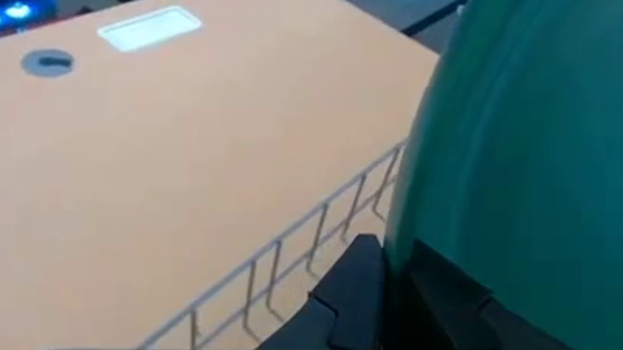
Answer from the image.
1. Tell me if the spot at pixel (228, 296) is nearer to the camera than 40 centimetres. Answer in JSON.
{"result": false}
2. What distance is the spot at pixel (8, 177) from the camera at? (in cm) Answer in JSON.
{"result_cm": 64.6}
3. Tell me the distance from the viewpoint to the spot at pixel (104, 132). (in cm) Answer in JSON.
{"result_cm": 73.2}
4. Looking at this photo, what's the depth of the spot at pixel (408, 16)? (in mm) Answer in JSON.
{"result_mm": 2778}
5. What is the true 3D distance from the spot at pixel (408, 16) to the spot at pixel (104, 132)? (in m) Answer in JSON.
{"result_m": 2.362}
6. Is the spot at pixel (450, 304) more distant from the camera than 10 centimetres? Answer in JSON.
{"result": false}
